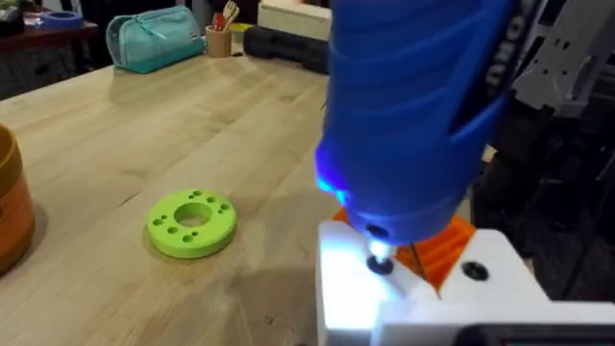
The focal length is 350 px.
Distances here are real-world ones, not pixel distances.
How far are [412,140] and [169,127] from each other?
496 mm

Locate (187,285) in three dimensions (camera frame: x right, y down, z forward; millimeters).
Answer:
(-105, 98, 315)

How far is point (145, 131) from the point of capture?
0.514 metres

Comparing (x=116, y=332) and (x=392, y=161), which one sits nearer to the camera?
(x=392, y=161)

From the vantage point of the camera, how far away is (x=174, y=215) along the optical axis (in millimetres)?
359

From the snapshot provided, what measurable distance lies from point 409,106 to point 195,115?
52.3cm

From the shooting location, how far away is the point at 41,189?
388 mm

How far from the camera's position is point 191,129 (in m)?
0.537

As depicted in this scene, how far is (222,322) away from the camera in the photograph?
0.292 m

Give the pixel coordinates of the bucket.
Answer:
(12, 208)

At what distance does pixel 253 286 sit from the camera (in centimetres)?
32.4

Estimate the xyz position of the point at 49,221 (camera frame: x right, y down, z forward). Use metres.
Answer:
(-0.258, 0.045, 0.353)

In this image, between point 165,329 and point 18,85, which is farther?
point 18,85

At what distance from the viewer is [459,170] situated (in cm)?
11.2

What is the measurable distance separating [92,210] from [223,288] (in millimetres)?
174

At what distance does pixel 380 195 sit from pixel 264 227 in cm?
28.5

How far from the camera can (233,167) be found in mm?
470

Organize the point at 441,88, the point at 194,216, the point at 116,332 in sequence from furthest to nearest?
1. the point at 194,216
2. the point at 116,332
3. the point at 441,88

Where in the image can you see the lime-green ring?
(192, 223)
